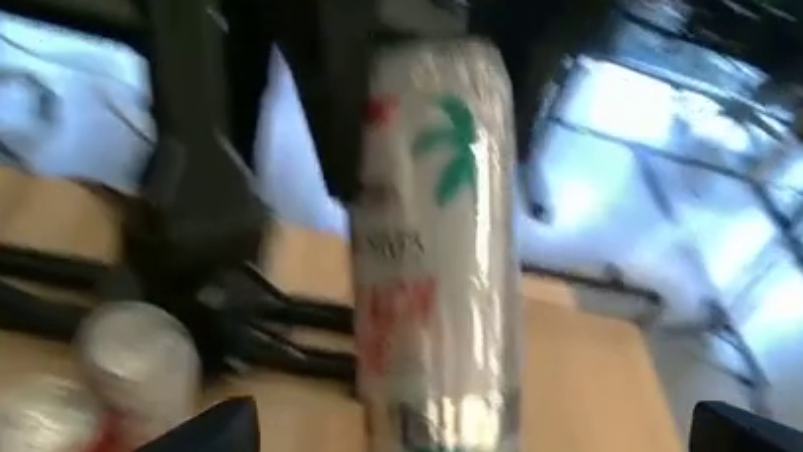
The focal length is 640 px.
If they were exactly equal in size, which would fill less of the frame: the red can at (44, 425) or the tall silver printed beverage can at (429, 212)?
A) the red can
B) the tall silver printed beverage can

A

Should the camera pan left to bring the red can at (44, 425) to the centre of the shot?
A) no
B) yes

B

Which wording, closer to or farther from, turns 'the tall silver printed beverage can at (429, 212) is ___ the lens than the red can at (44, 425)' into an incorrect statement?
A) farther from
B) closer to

A

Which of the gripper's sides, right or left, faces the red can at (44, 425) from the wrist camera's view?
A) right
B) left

B

